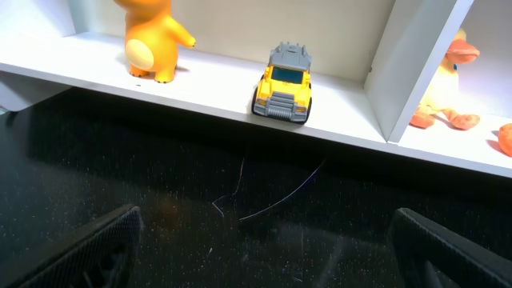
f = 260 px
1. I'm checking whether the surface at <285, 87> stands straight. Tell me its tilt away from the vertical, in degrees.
62
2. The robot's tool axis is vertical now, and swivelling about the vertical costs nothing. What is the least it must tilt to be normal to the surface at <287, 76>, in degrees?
77
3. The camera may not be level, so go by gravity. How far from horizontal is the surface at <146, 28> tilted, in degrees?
78
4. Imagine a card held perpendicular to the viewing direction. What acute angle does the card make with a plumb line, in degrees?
36
